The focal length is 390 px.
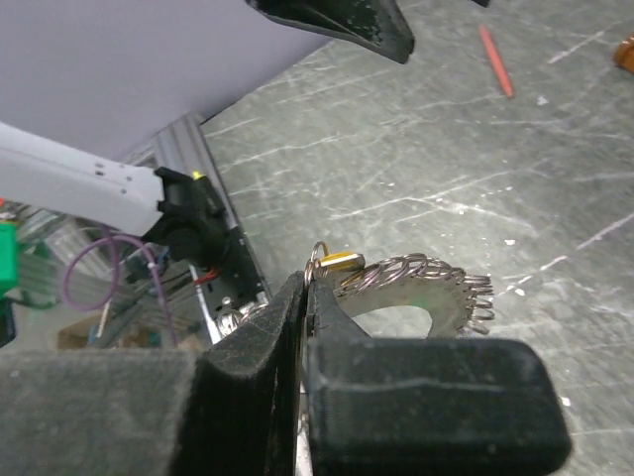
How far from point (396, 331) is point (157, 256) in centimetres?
38.1

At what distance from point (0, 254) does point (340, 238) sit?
58.8 cm

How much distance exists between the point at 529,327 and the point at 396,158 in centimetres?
26.8

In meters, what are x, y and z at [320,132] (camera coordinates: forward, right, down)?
(0.599, -0.006, -0.158)

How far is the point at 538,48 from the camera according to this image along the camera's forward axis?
537 millimetres

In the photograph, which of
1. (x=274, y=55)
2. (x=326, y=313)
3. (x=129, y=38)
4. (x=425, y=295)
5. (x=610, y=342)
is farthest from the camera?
(x=274, y=55)

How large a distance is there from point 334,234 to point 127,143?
0.454 m

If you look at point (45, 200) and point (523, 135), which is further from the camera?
point (523, 135)

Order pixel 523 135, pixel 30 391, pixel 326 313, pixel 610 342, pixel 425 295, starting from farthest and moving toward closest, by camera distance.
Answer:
pixel 523 135
pixel 610 342
pixel 425 295
pixel 326 313
pixel 30 391

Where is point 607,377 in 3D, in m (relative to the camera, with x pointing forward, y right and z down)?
(0.368, 0.270, 0.135)

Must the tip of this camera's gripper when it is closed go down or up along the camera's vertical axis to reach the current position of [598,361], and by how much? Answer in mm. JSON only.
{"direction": "down", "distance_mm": 106}

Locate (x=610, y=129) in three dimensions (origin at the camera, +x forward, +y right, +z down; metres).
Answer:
(0.461, 0.342, -0.126)

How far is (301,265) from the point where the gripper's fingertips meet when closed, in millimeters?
371

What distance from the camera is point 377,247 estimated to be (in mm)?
494

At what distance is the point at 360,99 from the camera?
0.600 m

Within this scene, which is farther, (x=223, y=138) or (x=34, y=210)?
(x=34, y=210)

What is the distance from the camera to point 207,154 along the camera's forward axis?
25.73 inches

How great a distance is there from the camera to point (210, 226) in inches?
19.62

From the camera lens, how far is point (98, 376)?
0.033 metres

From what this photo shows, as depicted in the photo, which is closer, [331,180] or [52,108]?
[331,180]

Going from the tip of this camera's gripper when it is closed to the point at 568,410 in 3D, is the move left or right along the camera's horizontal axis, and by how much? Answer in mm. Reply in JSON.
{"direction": "right", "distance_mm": 235}

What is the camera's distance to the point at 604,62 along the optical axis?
1.630 feet

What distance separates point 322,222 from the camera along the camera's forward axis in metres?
0.534

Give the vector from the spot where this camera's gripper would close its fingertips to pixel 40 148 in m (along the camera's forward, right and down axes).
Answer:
(0.187, -0.245, -0.093)

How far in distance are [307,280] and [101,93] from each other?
2.124ft

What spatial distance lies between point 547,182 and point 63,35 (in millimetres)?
673

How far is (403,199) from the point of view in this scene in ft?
1.671
